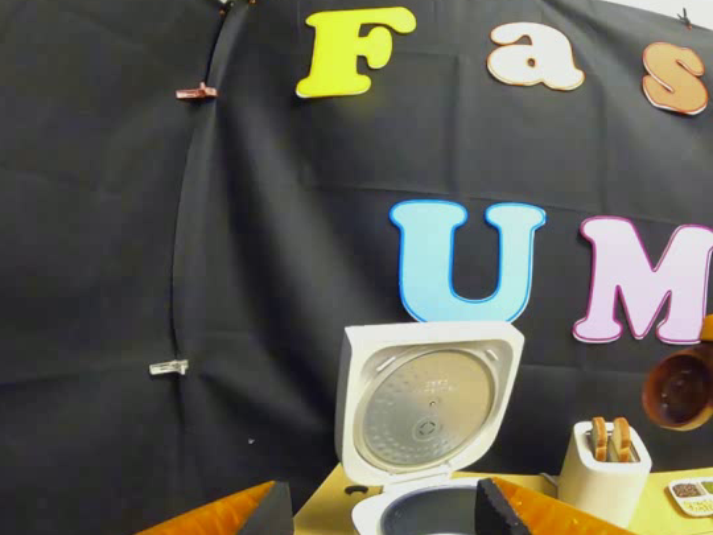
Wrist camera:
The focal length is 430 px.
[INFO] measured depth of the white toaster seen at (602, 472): 47.6 centimetres
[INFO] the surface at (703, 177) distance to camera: 72.4 centimetres
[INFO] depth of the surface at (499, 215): 82.8 centimetres
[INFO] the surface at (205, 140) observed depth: 94.7 centimetres
